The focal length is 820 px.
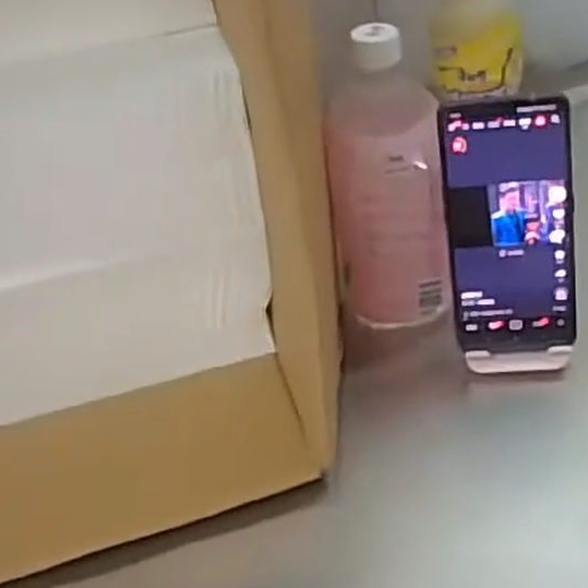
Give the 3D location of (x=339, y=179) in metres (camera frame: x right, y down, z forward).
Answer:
(0.029, -0.072, 0.507)

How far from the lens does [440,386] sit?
1.988 ft

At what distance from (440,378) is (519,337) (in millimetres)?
105

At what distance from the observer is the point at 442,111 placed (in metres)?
0.462

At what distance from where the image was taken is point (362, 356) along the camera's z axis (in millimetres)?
599

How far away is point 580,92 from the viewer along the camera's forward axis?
0.766m

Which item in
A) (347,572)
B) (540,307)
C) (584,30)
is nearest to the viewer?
(540,307)

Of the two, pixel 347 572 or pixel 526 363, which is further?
pixel 347 572

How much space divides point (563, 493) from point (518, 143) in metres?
0.286

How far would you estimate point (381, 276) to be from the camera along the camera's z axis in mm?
536

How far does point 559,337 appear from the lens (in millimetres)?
504

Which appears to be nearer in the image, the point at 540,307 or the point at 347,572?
the point at 540,307

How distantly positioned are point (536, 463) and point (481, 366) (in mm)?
134

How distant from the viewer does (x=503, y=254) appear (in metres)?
0.488

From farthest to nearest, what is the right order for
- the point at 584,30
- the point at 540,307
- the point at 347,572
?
1. the point at 584,30
2. the point at 347,572
3. the point at 540,307

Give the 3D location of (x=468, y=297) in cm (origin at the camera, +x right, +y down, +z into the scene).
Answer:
(11.0, 0.2, 50.7)

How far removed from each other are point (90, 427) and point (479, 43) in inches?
14.31

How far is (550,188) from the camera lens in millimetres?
466

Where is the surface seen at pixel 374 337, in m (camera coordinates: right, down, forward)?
(0.060, 0.031, 0.596)

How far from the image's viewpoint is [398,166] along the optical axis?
49.4 cm

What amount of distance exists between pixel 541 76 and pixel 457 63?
259 mm

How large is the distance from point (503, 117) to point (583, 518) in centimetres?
32.1
